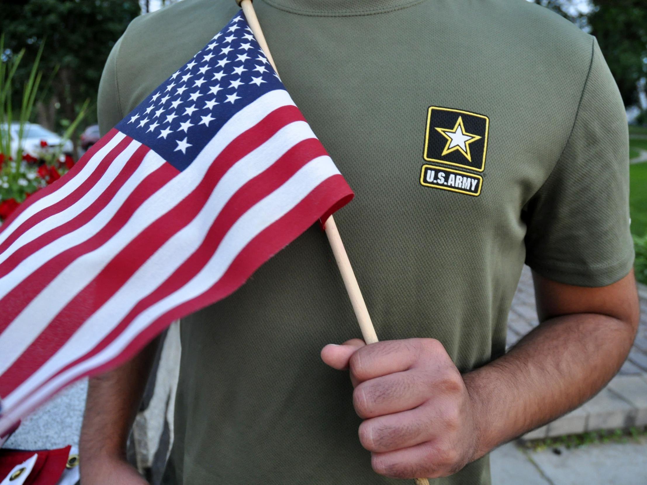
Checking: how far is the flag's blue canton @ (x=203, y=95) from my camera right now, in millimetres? 678 mm.
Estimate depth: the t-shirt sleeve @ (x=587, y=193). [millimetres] 672 mm.
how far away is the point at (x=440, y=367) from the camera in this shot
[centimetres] 60 cm.
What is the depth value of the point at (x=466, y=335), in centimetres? 69 cm.
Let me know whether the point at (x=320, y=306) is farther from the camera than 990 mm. No.
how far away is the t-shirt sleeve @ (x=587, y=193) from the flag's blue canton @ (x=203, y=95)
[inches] 13 in.
